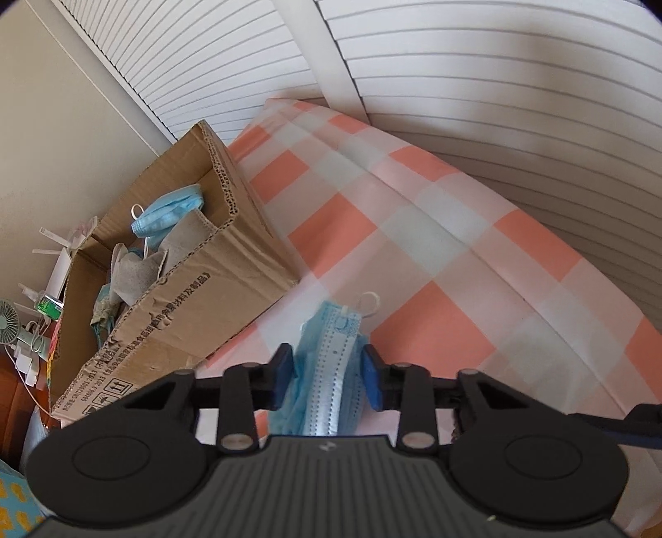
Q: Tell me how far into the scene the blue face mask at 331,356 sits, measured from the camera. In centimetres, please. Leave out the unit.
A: 12.9
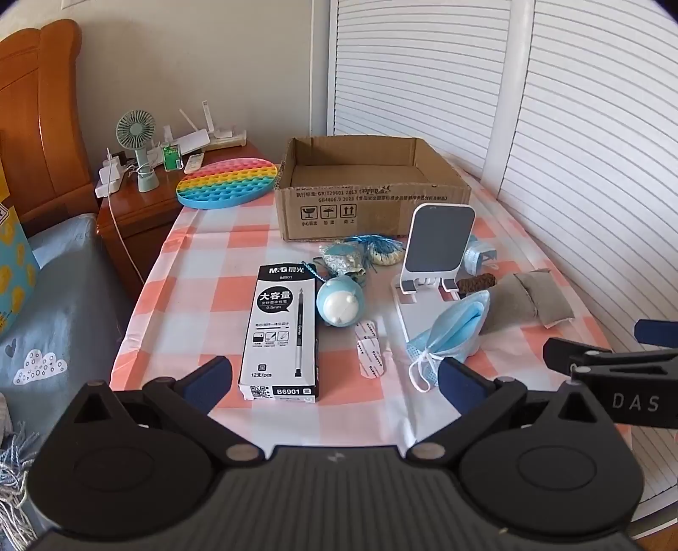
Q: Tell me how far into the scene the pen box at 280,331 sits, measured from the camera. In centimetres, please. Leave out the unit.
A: 28.2
